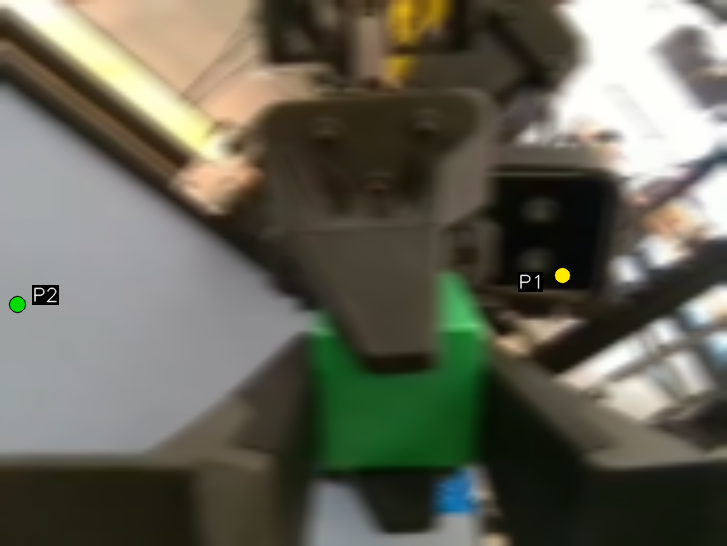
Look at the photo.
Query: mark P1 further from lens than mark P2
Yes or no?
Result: No.
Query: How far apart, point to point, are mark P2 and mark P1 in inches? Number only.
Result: 13.0
